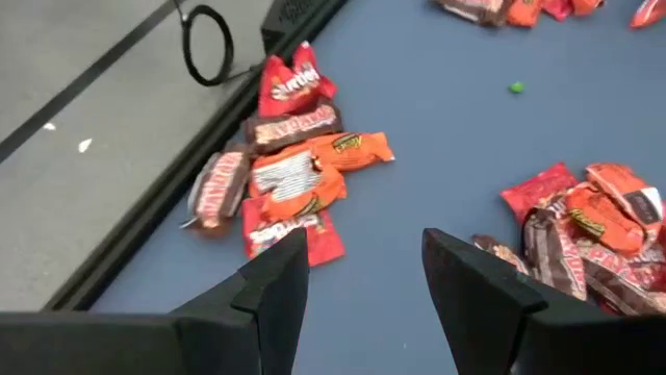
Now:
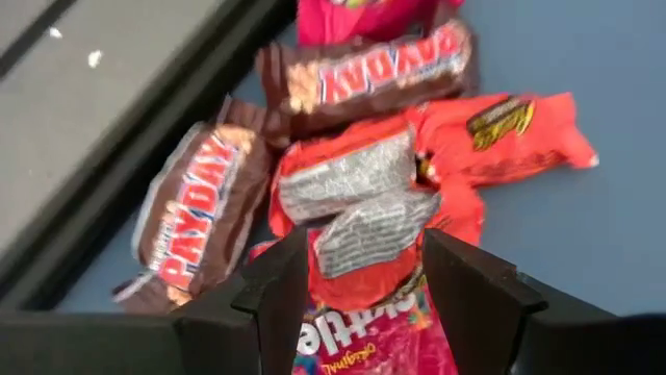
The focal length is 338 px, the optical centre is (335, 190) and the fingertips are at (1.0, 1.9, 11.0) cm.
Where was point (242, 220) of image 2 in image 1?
[238, 188]
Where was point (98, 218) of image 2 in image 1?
[173, 192]
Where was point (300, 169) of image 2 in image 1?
[262, 166]
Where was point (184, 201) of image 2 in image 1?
[212, 181]
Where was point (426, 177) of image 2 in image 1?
[316, 166]
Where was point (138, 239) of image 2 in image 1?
[191, 200]
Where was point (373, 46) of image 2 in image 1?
[291, 116]
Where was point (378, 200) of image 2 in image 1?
[296, 175]
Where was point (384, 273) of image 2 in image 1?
[299, 200]
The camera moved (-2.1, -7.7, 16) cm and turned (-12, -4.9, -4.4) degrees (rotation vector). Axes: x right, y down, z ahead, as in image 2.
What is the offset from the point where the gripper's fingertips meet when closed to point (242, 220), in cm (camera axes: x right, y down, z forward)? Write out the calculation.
In image 1: (238, 188)
Lens distortion: small
Corrected for the turn = (238, 188) rotated by (12, 4.9, 4.4) degrees = (270, 110)
Shift in y = 110 - 220 = -110 px
Pixels from centre = 110 - 190 = -80 px
Depth = (focal length · move down - pixels from centre · move ahead) / shift = (338 · (-7.7) - (-80) · 16) / (-110) = (-2602.6 - (-1280)) / (-110) = -1322.6 / (-110) = 12.0 cm
Right of the camera = (x - centre x) · depth / focal length = (242 - 335) · 12.0 / 338 = -3.3 cm
Down from the camera = (y - centre y) · depth / focal length = (220 - 190) · 12.0 / 338 = 1.1 cm
From the fingertips = (right, down, depth) - fingertips = (-3.3, 1.1, 12.0) - (1.0, 1.9, 11.0) = (-4.3, -0.8, 1.0) cm
Between the fingers? maybe
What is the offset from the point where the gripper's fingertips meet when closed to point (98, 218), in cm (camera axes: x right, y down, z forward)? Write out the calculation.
In image 1: (173, 192)
Lens distortion: small
Corrected for the turn = (173, 192) rotated by (12, 4.9, 4.4) degrees = (207, 110)
Shift in x = 207 - 98 = 109 px
Pixels from centre = 207 - 335 = -128 px
Depth = (focal length · move right - pixels from centre · move ahead) / shift = (338 · (-2.1) - (-128) · 16) / 109 = (-709.8 - (-2048)) / 109 = 1338.2 / 109 = 12.3 cm
Right of the camera = (x - centre x) · depth / focal length = (98 - 335) · 12.3 / 338 = -8.6 cm
Down from the camera = (y - centre y) · depth / focal length = (218 - 190) · 12.3 / 338 = 1.0 cm
From the fingertips = (right, down, depth) - fingertips = (-8.6, 1.0, 12.3) - (1.0, 1.9, 11.0) = (-9.6, -0.9, 1.3) cm
Between the fingers? no
